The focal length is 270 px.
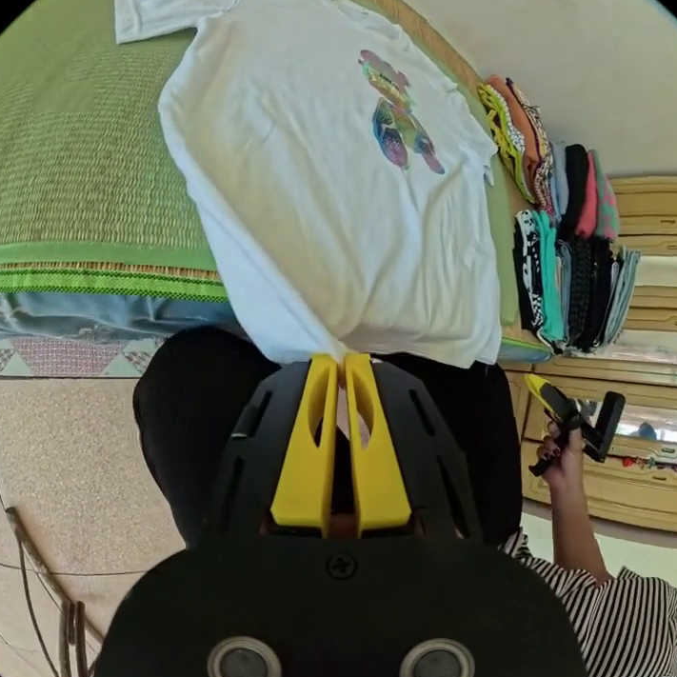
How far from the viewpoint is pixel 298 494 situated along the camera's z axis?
6.2cm

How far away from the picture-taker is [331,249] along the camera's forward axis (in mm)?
289

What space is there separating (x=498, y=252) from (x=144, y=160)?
2.465 feet

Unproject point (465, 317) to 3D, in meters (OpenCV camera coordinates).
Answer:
(0.231, -0.042, 0.456)

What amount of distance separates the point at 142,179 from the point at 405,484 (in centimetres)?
28.6

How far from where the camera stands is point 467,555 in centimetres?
4.2

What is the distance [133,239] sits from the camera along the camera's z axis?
17.2 centimetres

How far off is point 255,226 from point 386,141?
27.8cm

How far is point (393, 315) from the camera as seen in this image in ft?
1.149

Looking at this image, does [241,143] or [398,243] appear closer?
[241,143]

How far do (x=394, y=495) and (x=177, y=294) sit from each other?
8.40 inches

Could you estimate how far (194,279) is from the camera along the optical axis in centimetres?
20.4

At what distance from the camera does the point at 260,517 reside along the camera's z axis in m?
0.056

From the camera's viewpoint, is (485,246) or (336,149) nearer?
(336,149)

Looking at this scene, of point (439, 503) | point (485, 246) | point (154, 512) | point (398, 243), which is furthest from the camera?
point (154, 512)

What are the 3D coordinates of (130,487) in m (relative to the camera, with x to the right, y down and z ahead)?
(-0.686, 0.465, 0.623)

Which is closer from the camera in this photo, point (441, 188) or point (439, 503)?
point (439, 503)

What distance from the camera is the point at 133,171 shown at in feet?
0.554

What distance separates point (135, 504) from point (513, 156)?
1.738m

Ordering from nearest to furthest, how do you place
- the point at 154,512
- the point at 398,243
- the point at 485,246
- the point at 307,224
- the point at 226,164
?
the point at 226,164
the point at 307,224
the point at 398,243
the point at 485,246
the point at 154,512

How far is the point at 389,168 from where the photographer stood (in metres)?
0.355

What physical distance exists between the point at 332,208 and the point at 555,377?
175.6 cm

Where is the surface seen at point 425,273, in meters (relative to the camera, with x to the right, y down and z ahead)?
(0.132, -0.100, 0.392)
